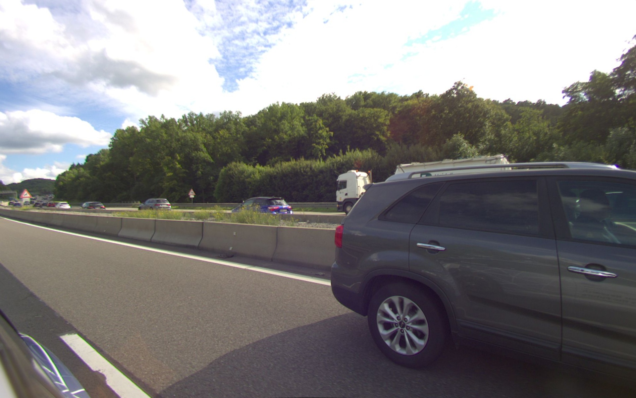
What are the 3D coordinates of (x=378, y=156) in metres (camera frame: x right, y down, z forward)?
(8.61, -5.40, 43.82)

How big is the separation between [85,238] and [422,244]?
16.8 m

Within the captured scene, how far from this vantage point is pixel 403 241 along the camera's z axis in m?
2.84

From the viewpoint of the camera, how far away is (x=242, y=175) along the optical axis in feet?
197

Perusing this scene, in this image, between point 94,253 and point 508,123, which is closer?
point 94,253

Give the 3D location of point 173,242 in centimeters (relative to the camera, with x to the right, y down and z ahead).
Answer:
(-487, 152, 1156)

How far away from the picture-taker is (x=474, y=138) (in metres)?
44.4

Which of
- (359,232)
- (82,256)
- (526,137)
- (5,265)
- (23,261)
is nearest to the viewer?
(359,232)

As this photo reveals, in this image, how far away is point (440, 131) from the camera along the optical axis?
45955 mm

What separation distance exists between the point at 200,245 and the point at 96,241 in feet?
21.0

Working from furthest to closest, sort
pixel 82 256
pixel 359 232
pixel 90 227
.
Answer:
pixel 90 227 > pixel 82 256 > pixel 359 232

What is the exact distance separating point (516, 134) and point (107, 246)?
45260 millimetres

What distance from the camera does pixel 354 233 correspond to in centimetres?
322

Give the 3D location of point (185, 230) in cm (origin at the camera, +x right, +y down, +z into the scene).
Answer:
(-438, 108, 1132)

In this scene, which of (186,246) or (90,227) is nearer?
(186,246)

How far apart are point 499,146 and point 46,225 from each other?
4665 cm

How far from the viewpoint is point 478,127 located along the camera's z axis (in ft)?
135

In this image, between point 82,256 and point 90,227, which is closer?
point 82,256

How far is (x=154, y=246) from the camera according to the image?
11.9 metres

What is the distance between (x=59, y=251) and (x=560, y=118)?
59.6 meters

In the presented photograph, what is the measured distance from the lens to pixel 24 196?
135 ft

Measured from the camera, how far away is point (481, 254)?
2500 mm

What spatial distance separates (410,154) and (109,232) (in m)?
34.1
